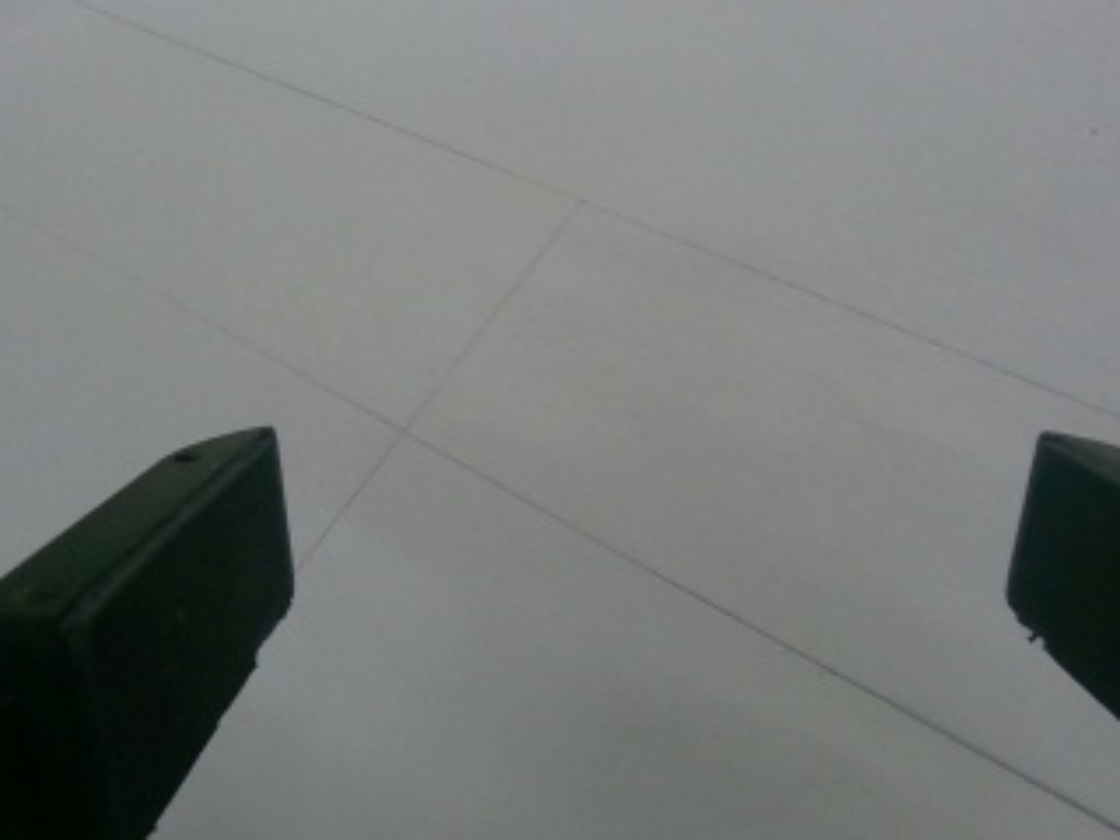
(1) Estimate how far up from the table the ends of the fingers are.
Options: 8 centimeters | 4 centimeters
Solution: 8 centimeters
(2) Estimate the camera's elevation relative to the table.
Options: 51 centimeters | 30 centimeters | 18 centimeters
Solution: 18 centimeters
